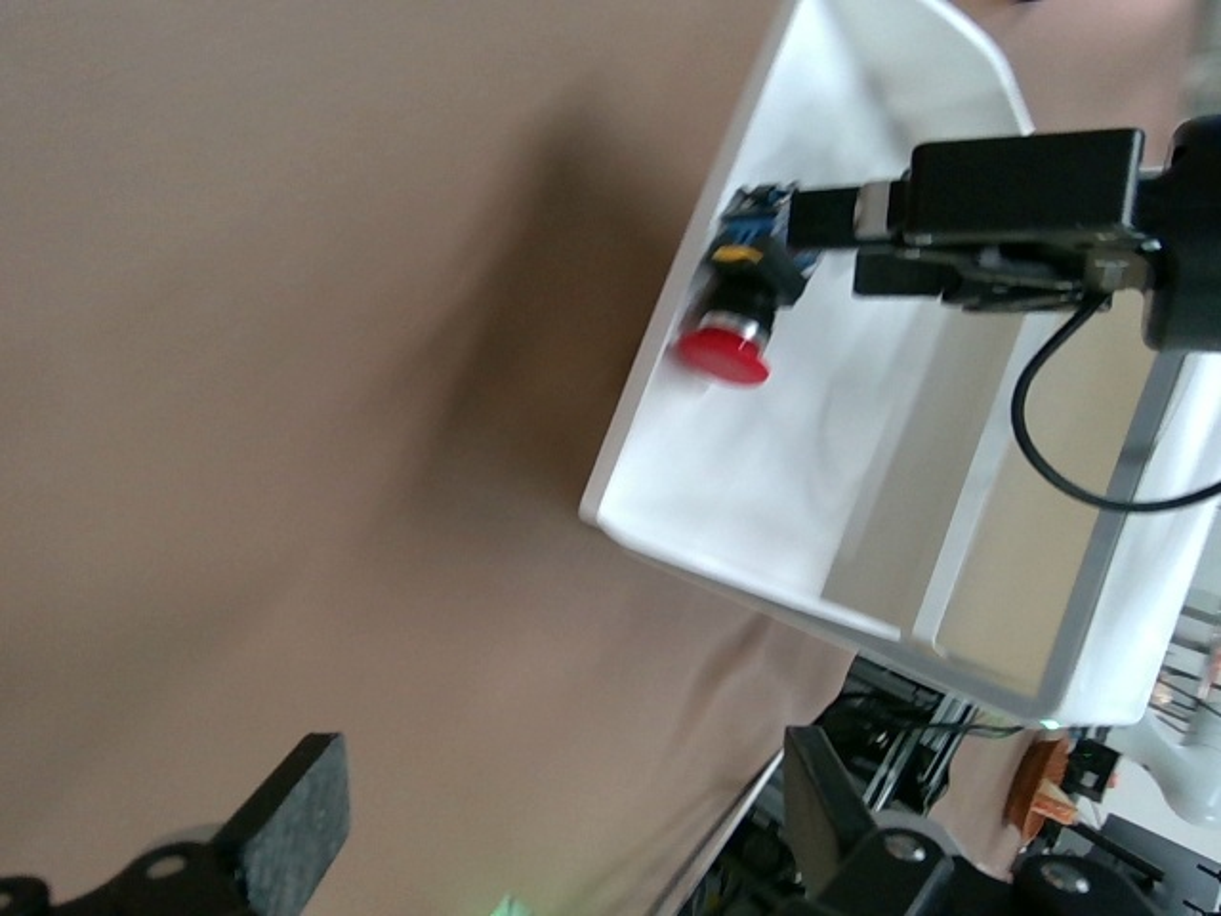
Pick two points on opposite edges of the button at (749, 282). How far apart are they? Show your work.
Actual size ≈ 8.4 cm
Opposite edges: (709, 376), (792, 186)
Size in the image = √((792 − 709)² + (376 − 186)²) = 207 px
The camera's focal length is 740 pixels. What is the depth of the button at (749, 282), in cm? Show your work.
Distance from the camera = focal length × actual size ÷ size in the image = 740 × 8.4 ÷ 207 = 30.0 cm
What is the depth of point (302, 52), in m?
0.312
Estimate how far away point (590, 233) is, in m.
0.443
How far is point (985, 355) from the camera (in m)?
0.417
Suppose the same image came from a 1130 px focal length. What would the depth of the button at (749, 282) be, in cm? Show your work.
Distance from the camera = focal length × actual size ÷ size in the image = 1130 × 8.4 ÷ 207 = 45.9 cm
